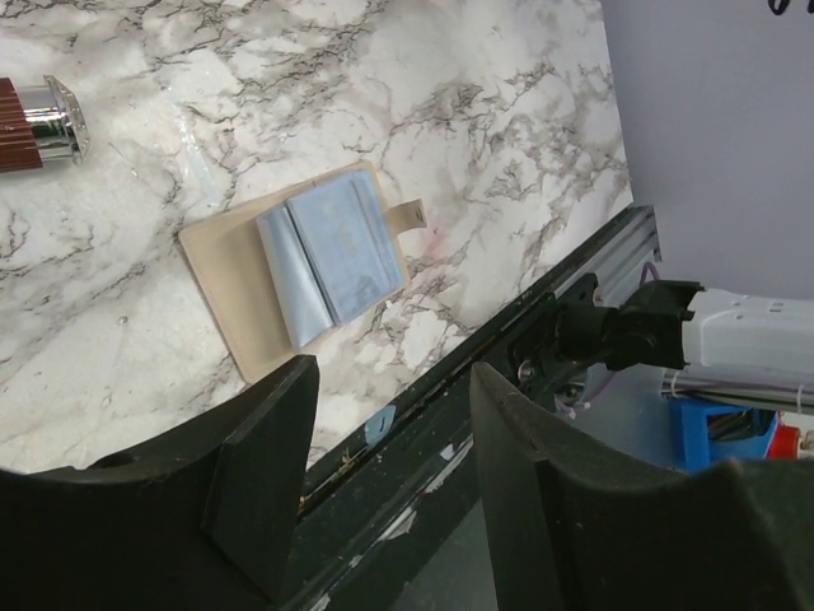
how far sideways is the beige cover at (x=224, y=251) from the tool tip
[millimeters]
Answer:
left 107 mm
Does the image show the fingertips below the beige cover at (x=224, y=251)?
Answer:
yes
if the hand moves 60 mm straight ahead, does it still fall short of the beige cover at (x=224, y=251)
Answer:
yes
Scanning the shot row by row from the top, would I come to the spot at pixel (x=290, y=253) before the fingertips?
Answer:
yes
